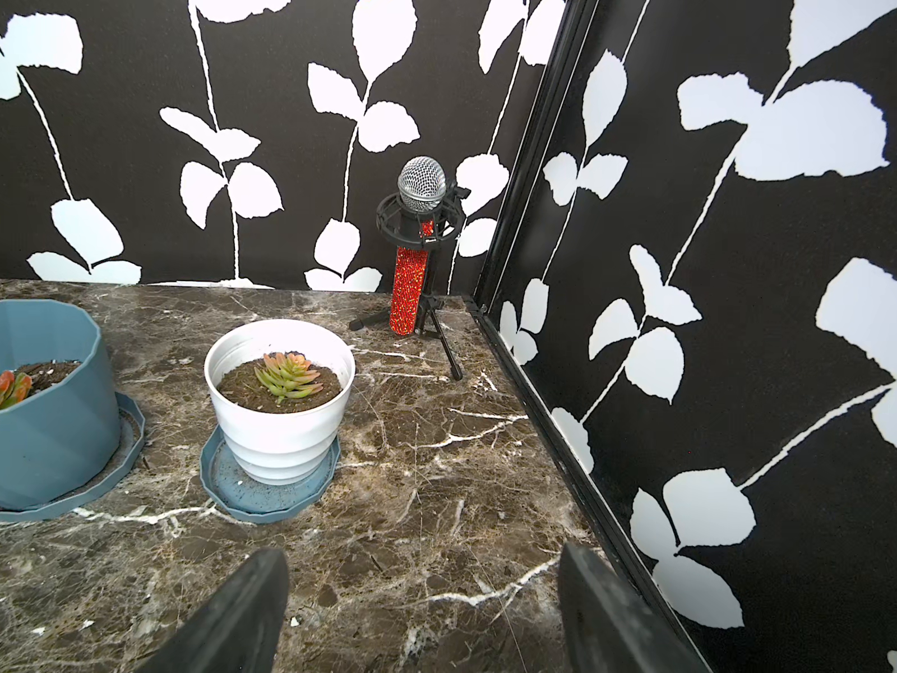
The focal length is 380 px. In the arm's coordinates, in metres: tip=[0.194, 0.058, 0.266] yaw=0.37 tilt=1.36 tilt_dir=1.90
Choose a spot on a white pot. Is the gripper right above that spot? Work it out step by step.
White pot: pixel (278, 445)
Going straight down, the gripper lands: below the image
Offset right in the image ≈ -0.090 m
Offset up in the image ≈ 0.158 m
Image right, in the arm's axes = (cos(yaw), sin(yaw)) = (cos(0.37), sin(0.37)) = (0.932, 0.362)
Image up, in the arm's axes = (-sin(yaw), cos(yaw)) = (-0.362, 0.932)
Move = offset right × image right + offset up × image up = -0.090 × (0.932, 0.362) + 0.158 × (-0.362, 0.932) = (-0.141, 0.115) m
Target = tip + move = (0.194, 0.058) + (-0.141, 0.115) = (0.053, 0.173) m
Length of the move = √((-0.141)² + 0.115²) = 0.182 m
Lined up (within 0.02 m)? 0.182 ≥ 0.02, so no
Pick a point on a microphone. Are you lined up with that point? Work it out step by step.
Microphone: pixel (420, 183)
Going straight down, the gripper lands: below the image
Offset right in the image ≈ 0.005 m
Offset up in the image ≈ 0.366 m
Image right, in the arm's axes = (cos(yaw), sin(yaw)) = (cos(0.37), sin(0.37)) = (0.932, 0.362)
Image up, in the arm's axes = (-sin(yaw), cos(yaw)) = (-0.362, 0.932)
Move = offset right × image right + offset up × image up = 0.005 × (0.932, 0.362) + 0.366 × (-0.362, 0.932) = (-0.128, 0.343) m
Target = tip + move = (0.194, 0.058) + (-0.128, 0.343) = (0.066, 0.401) m
Length of the move = √((-0.128)² + 0.343²) = 0.366 m
Lined up (within 0.02 m)? 0.366 ≥ 0.02, so no
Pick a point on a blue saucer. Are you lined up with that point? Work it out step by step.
Blue saucer: pixel (260, 503)
Going straight down, the gripper lands: below the image
Offset right in the image ≈ -0.110 m
Offset up in the image ≈ 0.153 m
Image right, in the arm's axes = (cos(yaw), sin(yaw)) = (cos(0.37), sin(0.37)) = (0.932, 0.362)
Image up, in the arm's axes = (-sin(yaw), cos(yaw)) = (-0.362, 0.932)
Move = offset right × image right + offset up × image up = -0.110 × (0.932, 0.362) + 0.153 × (-0.362, 0.932) = (-0.158, 0.103) m
Target = tip + move = (0.194, 0.058) + (-0.158, 0.103) = (0.036, 0.161) m
Length of the move = √((-0.158)² + 0.103²) = 0.189 m
Lined up (within 0.02 m)? 0.189 ≥ 0.02, so no
